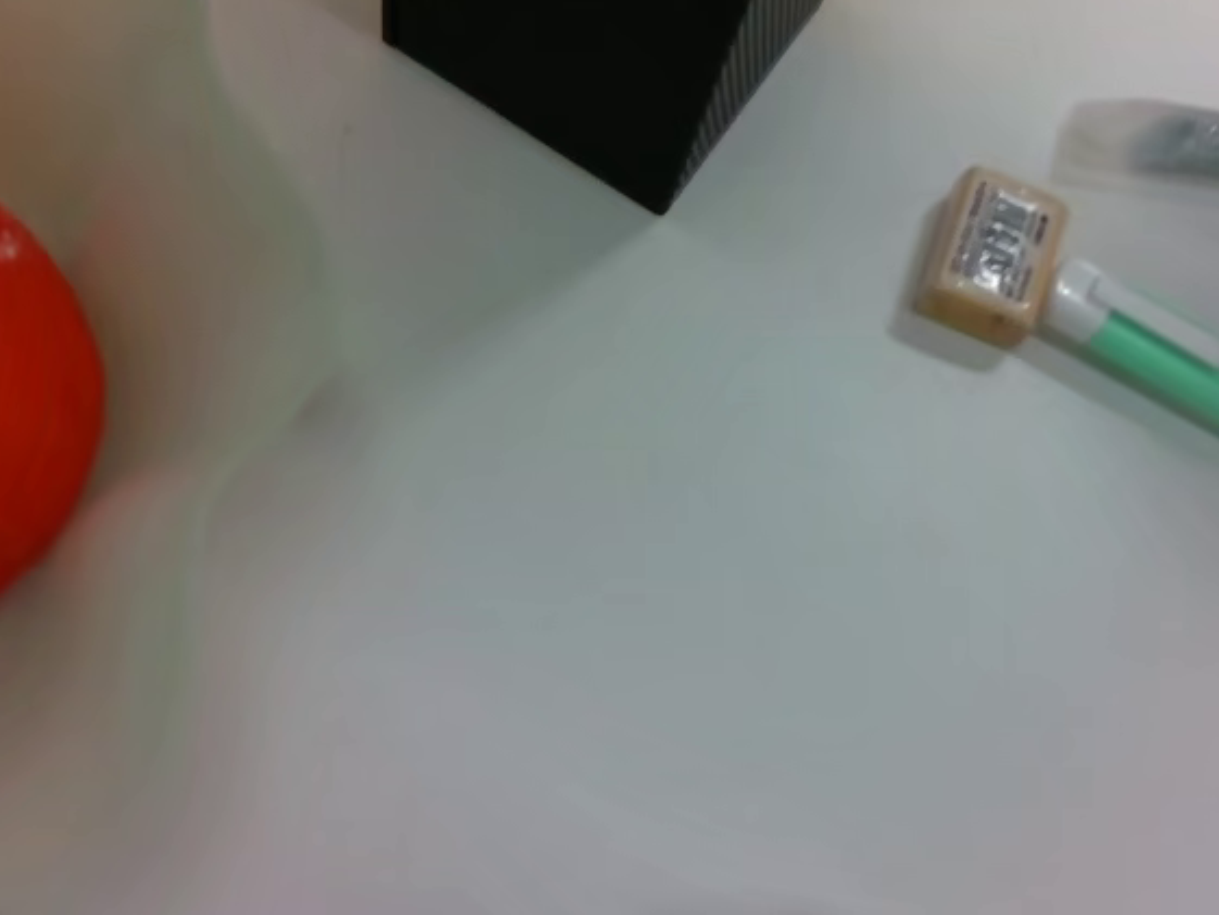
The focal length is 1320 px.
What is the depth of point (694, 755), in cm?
23.0
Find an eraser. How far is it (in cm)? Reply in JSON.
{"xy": [994, 259], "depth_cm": 26.8}
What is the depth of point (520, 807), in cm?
22.3
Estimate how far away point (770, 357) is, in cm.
26.5
